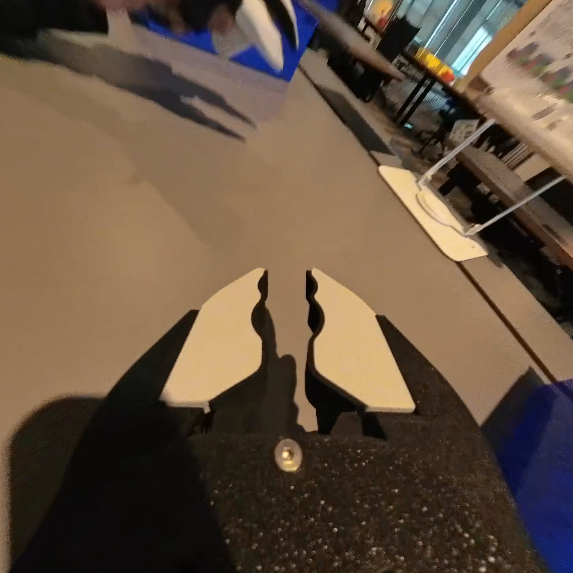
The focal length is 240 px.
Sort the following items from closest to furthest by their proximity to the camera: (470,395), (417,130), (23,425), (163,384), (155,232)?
1. (163,384)
2. (23,425)
3. (155,232)
4. (470,395)
5. (417,130)

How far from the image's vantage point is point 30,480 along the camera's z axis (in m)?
0.10

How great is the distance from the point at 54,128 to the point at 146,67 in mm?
187

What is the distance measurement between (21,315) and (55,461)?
0.252 ft

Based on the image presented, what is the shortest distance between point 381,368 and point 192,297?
14.1 centimetres

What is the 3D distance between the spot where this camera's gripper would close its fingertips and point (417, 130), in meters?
5.74

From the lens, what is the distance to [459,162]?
1.43m

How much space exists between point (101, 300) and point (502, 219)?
2.13 meters

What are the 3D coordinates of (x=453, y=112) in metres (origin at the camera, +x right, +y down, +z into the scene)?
(2.401, -2.495, 3.451)

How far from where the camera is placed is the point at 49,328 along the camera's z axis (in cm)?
13.1

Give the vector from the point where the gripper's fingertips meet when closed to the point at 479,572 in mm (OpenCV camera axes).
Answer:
(29, 54, -107)

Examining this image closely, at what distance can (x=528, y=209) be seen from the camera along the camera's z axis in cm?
125.3

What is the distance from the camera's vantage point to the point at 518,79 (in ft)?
1.21

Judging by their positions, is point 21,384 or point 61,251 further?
point 61,251

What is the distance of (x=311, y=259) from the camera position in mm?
247

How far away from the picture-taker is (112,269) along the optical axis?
6.36 inches

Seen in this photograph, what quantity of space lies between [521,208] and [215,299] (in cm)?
168.2

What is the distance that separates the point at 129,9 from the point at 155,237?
8.77 inches

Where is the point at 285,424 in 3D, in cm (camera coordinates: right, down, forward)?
(-0.1, 8.8, 15.4)

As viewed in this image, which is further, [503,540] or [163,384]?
[163,384]

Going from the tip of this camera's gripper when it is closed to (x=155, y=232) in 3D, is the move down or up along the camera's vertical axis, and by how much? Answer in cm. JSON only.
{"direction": "up", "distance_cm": 3.2}

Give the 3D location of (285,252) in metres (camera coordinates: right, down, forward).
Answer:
(-0.001, -0.034, 0.237)

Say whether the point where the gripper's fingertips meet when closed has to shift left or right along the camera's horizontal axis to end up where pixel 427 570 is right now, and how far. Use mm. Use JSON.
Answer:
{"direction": "right", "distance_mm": 22}

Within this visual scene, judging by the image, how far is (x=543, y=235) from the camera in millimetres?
1157

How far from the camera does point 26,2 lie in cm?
19.6

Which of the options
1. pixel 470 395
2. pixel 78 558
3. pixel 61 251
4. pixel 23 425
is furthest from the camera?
pixel 470 395
